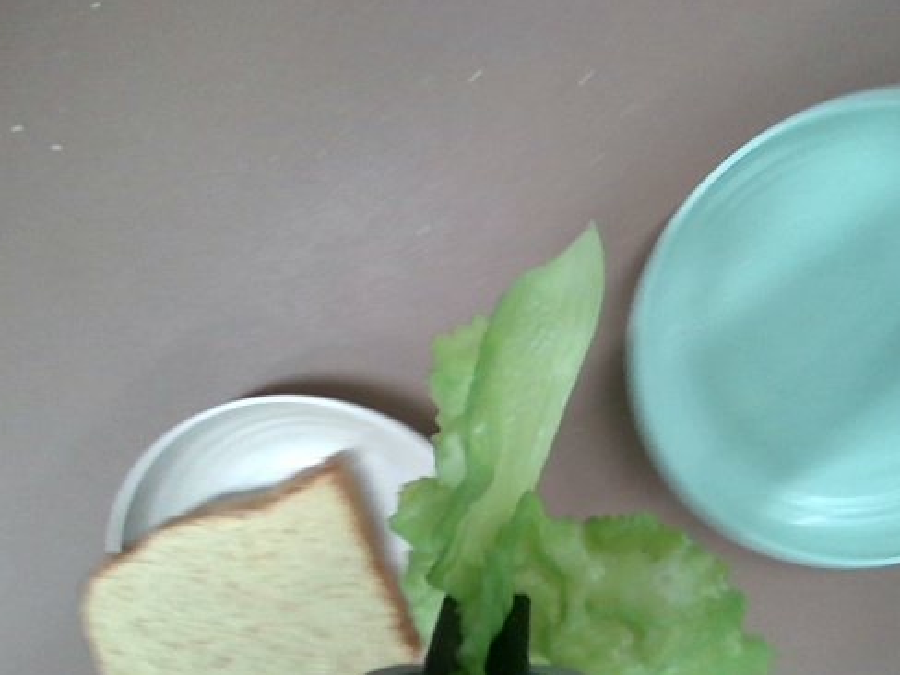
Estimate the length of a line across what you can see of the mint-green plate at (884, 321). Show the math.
Actual span ≈ 20.1 cm
Opposite edges: (874, 91), (874, 567)
Span in pixels = 567 - 91 = 476 px
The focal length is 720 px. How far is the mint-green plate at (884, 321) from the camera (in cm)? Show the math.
Distance = focal length * actual span / span in pixels = 720 * 20.1 / 476 = 30.4 cm
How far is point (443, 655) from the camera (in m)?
0.131
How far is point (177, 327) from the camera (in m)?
0.342
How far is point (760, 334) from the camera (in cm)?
31.6
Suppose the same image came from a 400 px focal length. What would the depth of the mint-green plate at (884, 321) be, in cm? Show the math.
Distance = focal length * actual span / span in pixels = 400 * 20.1 / 476 = 16.9 cm
